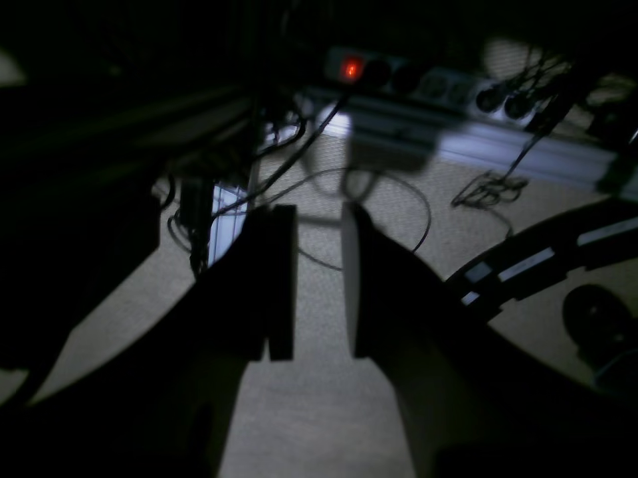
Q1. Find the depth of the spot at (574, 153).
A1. Roughly 38.2 centimeters from the viewpoint.

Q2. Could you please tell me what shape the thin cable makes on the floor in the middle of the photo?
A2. It curves round in a loose loop, roughly an oval.

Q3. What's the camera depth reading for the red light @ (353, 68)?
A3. 36.8 centimeters.

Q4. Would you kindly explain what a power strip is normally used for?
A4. It is normally used to supply electricity to several plugged-in devices at once.

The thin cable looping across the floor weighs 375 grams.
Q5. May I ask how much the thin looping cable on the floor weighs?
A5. 375 grams.

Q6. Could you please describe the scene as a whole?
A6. This is a dimly lit view of a pale floor with cables running across it and a strip with a glowing red light near the top. Two dark gripper fingers reach in from the bottom, and large dark shapes fill the left side. A curved black object with pale segments lies on the right.

